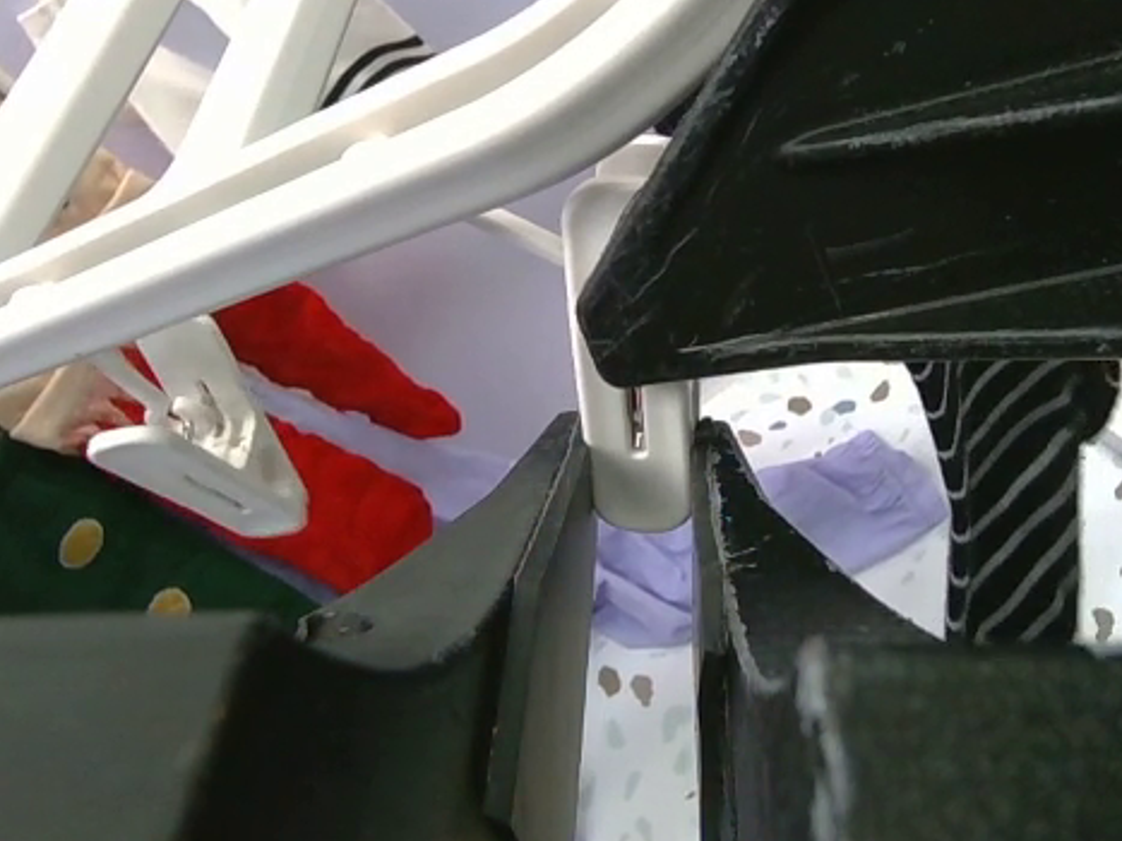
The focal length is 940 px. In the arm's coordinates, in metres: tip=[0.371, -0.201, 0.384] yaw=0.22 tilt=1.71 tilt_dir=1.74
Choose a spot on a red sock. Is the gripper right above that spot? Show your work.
Red sock: pixel (284, 330)
Spot straight below the gripper: (646, 438)
Error right in the picture ≈ -0.244 m
Error up in the picture ≈ 0.233 m
Picture right, in the arm's axes = (cos(yaw), sin(yaw)) = (cos(0.22), sin(0.22)) = (0.976, 0.218)
Picture up, in the arm's axes = (-sin(yaw), cos(yaw)) = (-0.218, 0.976)
Move = error right × picture right + error up × picture up = -0.244 × (0.976, 0.218) + 0.233 × (-0.218, 0.976) = (-0.289, 0.174) m
Target = tip + move = (0.371, -0.201) + (-0.289, 0.174) = (0.082, -0.027) m
Distance to move = √((-0.289)² + 0.174²) = 0.337 m
Lined up (within 0.02 m)? 0.337 ≥ 0.02, so no
